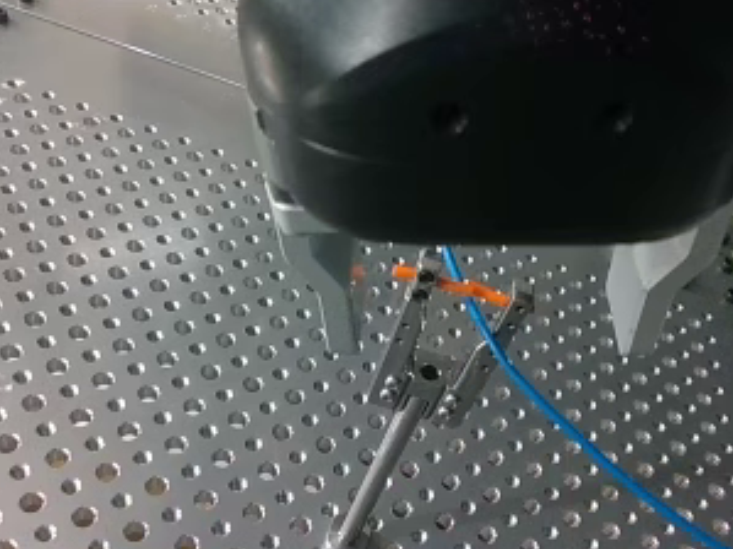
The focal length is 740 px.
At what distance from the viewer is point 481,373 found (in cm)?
21.3

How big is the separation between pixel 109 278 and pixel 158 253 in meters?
0.03

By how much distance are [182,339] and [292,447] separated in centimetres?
7.5

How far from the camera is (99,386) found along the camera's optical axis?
342 mm

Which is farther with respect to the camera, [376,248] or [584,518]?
[376,248]

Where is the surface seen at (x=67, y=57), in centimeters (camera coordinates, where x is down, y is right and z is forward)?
(-13.2, -18.1, 48.0)

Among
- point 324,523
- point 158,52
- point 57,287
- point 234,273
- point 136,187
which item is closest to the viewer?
point 324,523

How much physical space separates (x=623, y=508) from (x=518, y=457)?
56 mm

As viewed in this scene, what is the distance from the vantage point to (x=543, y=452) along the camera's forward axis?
1.179 feet

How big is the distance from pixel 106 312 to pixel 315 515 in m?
0.14

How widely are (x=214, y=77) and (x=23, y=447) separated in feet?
0.92

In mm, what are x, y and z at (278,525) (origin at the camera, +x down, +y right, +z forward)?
(103, -36, 307)

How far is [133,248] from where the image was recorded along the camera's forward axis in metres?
0.40

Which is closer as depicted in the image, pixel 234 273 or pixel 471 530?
pixel 471 530

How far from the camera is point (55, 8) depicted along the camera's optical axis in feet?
1.68

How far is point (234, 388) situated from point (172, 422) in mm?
31

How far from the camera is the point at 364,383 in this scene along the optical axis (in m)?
0.36

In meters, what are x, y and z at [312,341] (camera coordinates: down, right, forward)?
(0.034, -0.027, 0.374)

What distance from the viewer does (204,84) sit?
0.49 meters

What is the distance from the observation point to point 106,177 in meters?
0.42

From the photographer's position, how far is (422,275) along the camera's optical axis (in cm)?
19.3

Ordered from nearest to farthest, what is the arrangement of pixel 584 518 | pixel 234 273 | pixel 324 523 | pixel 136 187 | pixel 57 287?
pixel 324 523
pixel 584 518
pixel 57 287
pixel 234 273
pixel 136 187

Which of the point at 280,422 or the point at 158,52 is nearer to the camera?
the point at 280,422
